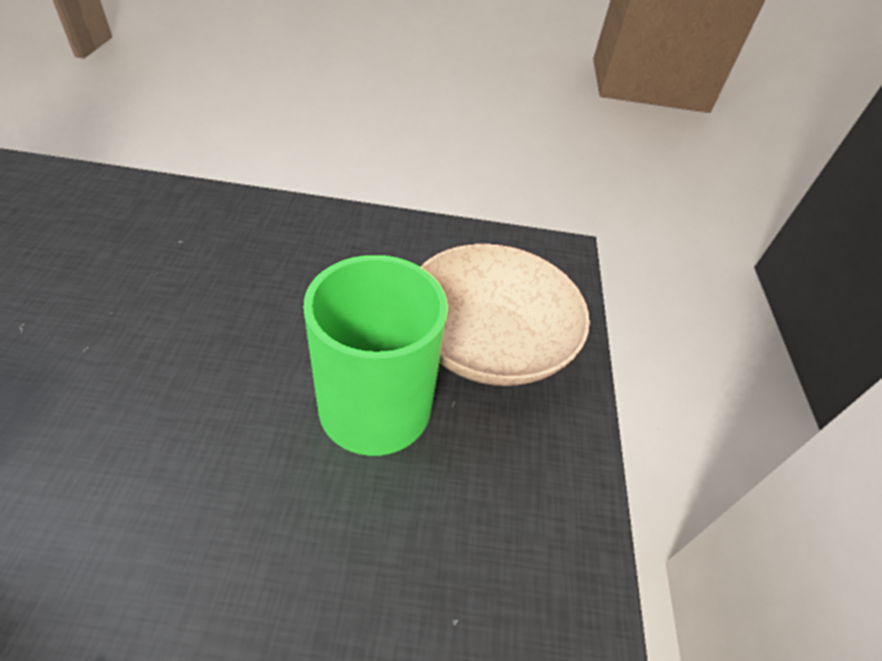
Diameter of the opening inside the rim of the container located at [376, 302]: 5.5cm
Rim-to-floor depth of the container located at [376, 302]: 7.2cm
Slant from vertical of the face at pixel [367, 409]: 1 deg
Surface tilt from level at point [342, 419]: 89 deg
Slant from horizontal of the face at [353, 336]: 89 deg
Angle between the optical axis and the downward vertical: 42 deg
